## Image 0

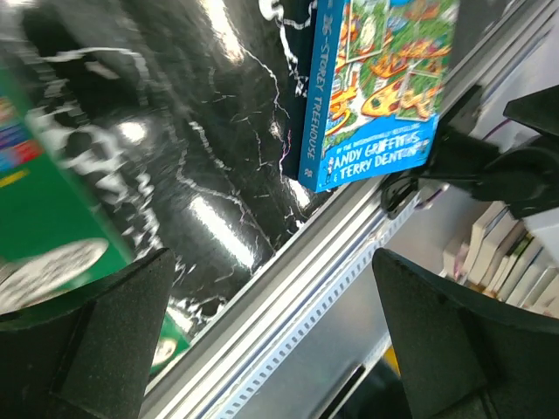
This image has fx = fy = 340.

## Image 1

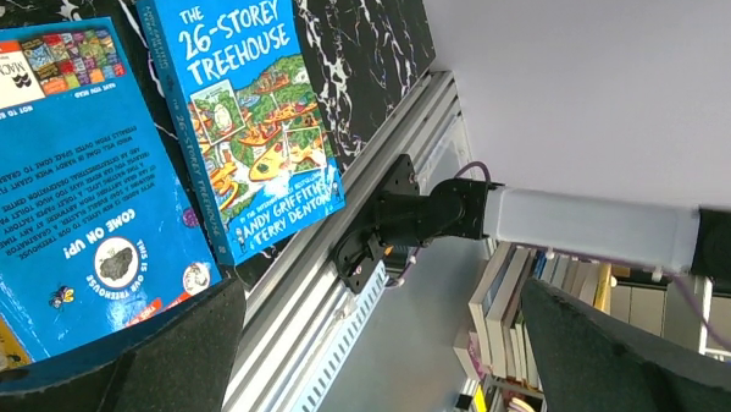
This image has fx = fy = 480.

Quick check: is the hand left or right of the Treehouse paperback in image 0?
left
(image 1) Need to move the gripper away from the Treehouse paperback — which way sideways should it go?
right
